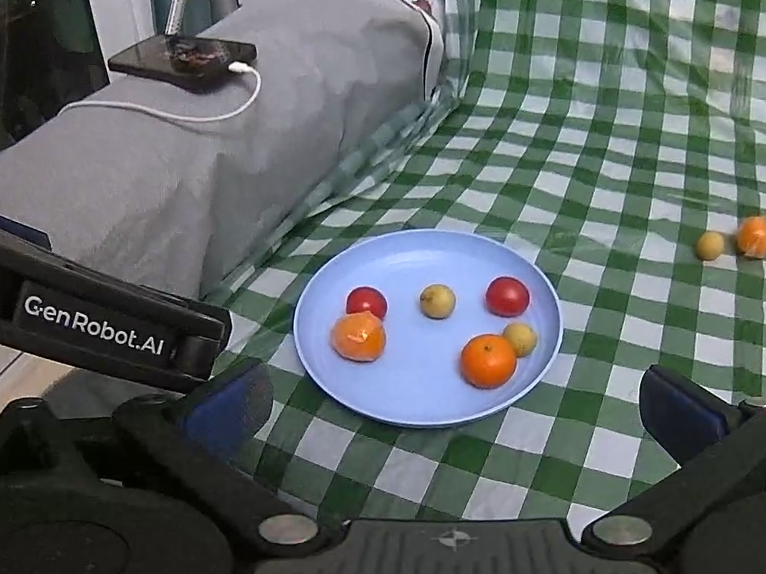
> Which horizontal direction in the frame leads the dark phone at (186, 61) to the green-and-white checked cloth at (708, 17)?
right
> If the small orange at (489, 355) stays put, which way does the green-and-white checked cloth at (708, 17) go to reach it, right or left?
left
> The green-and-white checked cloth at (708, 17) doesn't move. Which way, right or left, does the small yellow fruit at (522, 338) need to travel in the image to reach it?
right
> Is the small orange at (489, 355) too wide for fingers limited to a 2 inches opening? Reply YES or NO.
NO
